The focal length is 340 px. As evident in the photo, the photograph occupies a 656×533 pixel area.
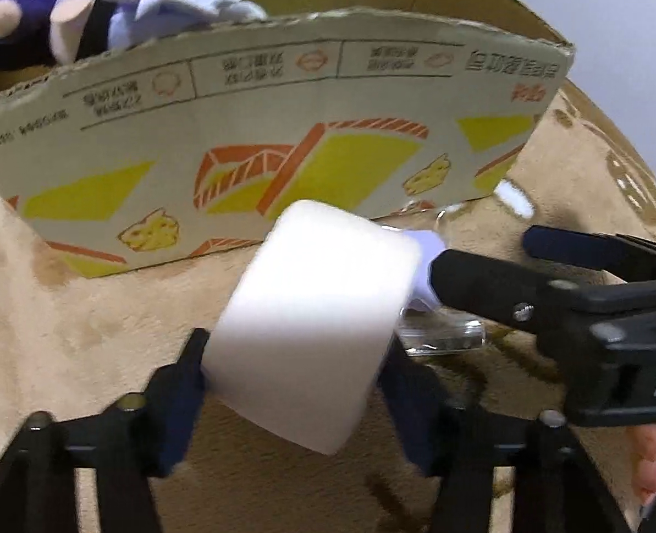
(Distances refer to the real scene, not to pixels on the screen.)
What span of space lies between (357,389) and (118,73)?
10.5 cm

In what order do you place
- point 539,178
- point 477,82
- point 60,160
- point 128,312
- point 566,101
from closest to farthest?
point 60,160
point 477,82
point 128,312
point 539,178
point 566,101

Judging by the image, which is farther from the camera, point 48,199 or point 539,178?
point 539,178

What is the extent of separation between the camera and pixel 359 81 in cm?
8.9

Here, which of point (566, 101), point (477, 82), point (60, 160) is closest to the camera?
point (60, 160)

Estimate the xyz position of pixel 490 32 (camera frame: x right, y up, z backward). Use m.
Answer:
(0.054, 0.073, -0.080)

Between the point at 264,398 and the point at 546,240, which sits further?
the point at 546,240

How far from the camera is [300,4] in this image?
0.562 feet

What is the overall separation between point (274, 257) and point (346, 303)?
0.087 feet

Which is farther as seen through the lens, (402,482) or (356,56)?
(402,482)

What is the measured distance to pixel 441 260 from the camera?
0.107m

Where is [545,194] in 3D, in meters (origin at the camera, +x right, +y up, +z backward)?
(0.153, 0.047, -0.198)

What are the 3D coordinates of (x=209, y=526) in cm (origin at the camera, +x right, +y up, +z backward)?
(-4.3, -10.5, -10.0)

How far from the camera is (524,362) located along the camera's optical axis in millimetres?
145

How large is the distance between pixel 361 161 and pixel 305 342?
0.072 meters

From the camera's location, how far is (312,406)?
91mm

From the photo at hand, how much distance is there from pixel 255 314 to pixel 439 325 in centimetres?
9.1

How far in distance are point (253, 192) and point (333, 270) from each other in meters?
0.046

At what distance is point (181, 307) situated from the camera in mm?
140

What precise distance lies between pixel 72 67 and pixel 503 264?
0.418 ft

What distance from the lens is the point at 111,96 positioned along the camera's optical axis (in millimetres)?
65

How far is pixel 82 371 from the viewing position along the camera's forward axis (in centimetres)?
11.8

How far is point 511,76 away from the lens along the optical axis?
10.0 centimetres
